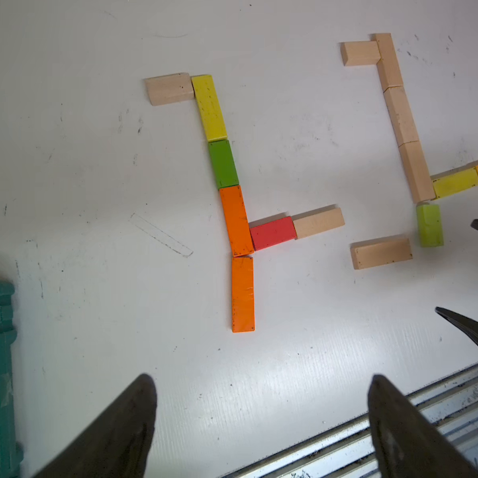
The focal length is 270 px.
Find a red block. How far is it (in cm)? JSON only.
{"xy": [272, 232], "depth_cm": 35.7}
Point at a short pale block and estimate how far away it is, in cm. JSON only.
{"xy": [170, 89], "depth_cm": 36.7}
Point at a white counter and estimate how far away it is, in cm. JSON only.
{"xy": [48, 187], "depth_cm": 33.1}
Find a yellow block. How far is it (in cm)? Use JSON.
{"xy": [455, 183], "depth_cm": 42.0}
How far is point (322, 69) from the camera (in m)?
0.421
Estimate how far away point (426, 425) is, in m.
0.070
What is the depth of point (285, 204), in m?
0.380
